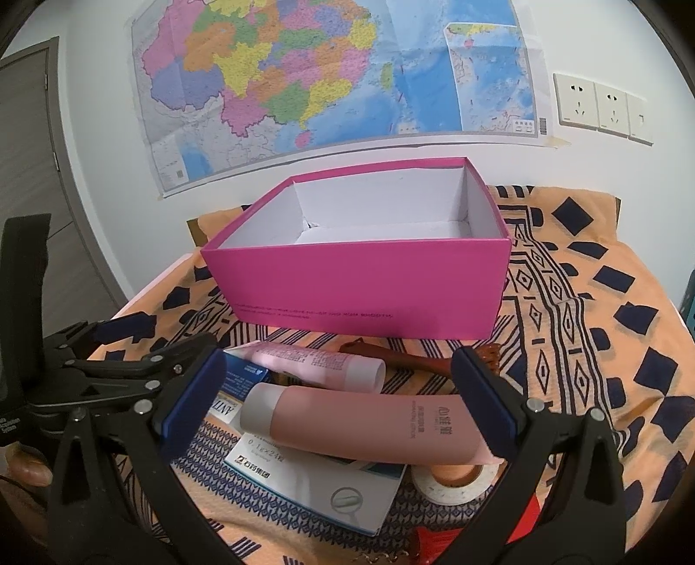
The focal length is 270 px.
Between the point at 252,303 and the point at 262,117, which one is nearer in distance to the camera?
the point at 252,303

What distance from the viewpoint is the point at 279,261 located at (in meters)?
0.228

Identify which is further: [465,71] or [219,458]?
[465,71]

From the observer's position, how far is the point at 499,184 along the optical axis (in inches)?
14.18

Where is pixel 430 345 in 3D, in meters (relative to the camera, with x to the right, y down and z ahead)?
(0.086, 0.066, 0.227)

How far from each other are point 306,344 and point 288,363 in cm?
5.6

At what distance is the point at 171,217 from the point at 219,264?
600mm

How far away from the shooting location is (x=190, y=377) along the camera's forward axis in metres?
0.077

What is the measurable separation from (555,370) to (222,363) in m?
0.244

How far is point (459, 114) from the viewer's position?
1.076 ft

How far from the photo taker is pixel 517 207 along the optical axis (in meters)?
0.340

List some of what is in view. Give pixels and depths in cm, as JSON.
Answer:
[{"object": "salmon tube", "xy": [369, 427], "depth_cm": 13.6}, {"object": "medicine carton", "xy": [313, 486], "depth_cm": 12.6}]

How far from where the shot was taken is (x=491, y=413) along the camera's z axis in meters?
0.069

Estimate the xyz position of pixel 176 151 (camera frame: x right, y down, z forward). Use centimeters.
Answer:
(-41.6, -31.4, 54.8)

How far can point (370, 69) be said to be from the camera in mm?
332

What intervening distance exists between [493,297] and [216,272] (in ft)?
0.876

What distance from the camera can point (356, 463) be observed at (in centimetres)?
13.6

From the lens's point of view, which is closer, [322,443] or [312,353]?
[322,443]
